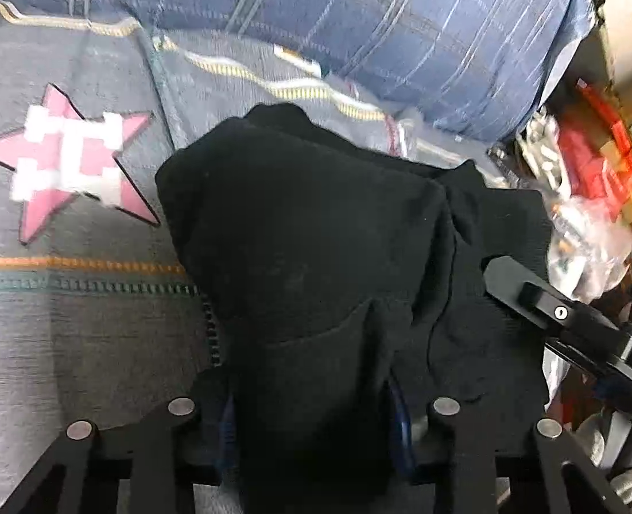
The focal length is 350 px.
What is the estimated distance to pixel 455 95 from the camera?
0.48m

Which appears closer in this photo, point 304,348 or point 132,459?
point 132,459

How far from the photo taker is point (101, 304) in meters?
0.12

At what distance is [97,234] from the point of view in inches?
5.35

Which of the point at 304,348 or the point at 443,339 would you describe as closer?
the point at 304,348

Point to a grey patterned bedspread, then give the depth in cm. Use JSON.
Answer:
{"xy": [15, 308], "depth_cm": 10.0}

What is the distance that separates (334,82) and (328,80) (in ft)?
0.04

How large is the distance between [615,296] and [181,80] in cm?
116.3

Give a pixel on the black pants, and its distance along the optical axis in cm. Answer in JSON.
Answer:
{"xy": [331, 239], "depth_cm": 11.0}

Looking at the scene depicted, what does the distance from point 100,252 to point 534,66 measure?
0.71 m

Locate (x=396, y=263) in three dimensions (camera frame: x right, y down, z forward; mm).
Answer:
(28, 2, 121)

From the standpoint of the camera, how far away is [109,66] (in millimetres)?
177

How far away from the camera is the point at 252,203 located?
0.364 feet

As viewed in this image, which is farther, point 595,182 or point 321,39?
point 595,182

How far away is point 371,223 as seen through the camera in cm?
11.9

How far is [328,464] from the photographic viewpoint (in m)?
0.10

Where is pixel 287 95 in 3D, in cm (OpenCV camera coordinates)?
(-2.4, -13.3, 26.8)

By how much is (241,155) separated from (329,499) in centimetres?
12.2

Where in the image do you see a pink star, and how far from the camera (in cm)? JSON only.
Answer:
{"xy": [67, 158], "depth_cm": 14.0}

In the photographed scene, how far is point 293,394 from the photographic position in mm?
99
